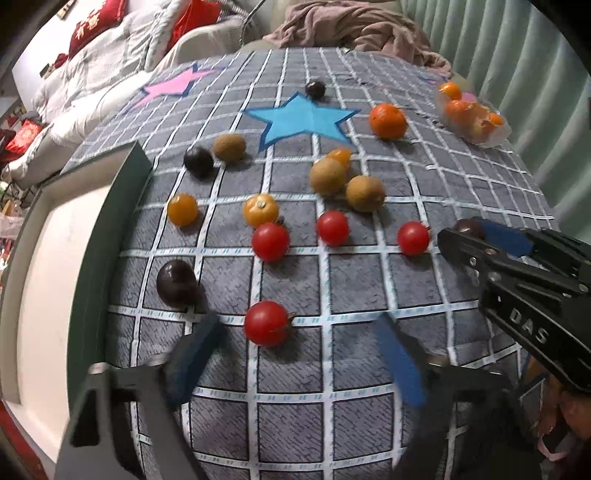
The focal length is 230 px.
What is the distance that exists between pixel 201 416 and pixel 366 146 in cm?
24.0

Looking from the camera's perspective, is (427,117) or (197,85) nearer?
(427,117)

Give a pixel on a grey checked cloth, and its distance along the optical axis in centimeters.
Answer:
(295, 405), 9.7 centimeters

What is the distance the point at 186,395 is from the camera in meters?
0.062

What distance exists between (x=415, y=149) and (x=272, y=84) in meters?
0.219

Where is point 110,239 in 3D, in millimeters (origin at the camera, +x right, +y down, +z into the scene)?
(-136, -10, 124)

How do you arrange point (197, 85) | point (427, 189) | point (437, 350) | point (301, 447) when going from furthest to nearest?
1. point (197, 85)
2. point (427, 189)
3. point (437, 350)
4. point (301, 447)

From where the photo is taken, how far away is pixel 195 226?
0.147 metres

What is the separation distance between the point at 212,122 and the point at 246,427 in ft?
0.889

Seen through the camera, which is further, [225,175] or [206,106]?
[206,106]

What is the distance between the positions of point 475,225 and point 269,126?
7.90 inches

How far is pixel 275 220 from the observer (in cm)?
13.5

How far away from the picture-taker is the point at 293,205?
0.505 ft

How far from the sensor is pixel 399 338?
87 mm

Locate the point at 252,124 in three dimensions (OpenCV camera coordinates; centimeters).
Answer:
(-4.6, -13.1, 20.3)

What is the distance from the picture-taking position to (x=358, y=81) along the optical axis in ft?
0.890

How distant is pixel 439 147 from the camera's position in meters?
0.197

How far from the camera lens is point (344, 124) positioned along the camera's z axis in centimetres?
20.5

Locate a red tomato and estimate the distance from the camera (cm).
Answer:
(266, 323), 10.0 cm
